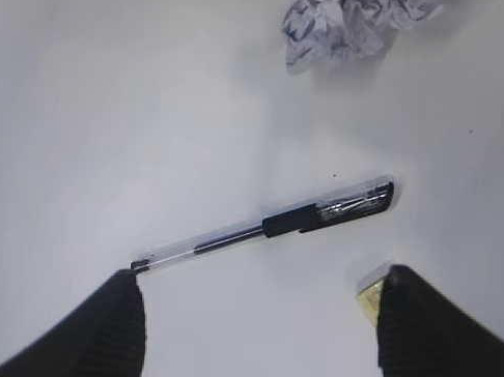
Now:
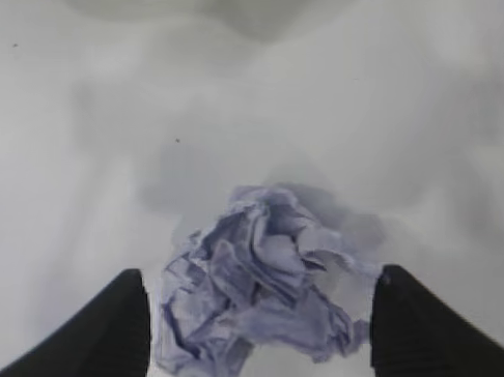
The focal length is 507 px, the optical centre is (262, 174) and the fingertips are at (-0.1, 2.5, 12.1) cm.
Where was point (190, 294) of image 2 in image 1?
[299, 14]
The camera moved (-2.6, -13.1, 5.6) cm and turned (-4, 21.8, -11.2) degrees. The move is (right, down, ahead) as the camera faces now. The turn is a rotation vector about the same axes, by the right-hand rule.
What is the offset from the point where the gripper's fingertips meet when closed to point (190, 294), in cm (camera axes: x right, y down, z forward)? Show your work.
In image 1: (299, 14)
Lens distortion: small
Without the rotation = (299, 14) rotated by (4, -21.8, 11.2) degrees = (138, -41)
Disparity in y = -41 - 294 = -335 px
Pixels from centre = -41 - 174 = -215 px
Depth = (focal length * move down - pixels from centre * move ahead) / disparity = (507 * (-13.1) - (-215) * 5.6) / (-335) = (-6641.7 - (-1204)) / (-335) = -5437.7 / (-335) = 16.2 cm
Right of the camera = (x - centre x) * depth / focal length = (190 - 262) * 16.2 / 507 = -2.3 cm
Down from the camera = (y - centre y) * depth / focal length = (294 - 174) * 16.2 / 507 = 3.8 cm
Offset = (right, down, depth) - fingertips = (-2.3, 3.8, 16.2) - (-0.1, 2.5, 12.1) = (-2.2, 1.3, 4.1) cm
Is that point where the fingertips would close? no
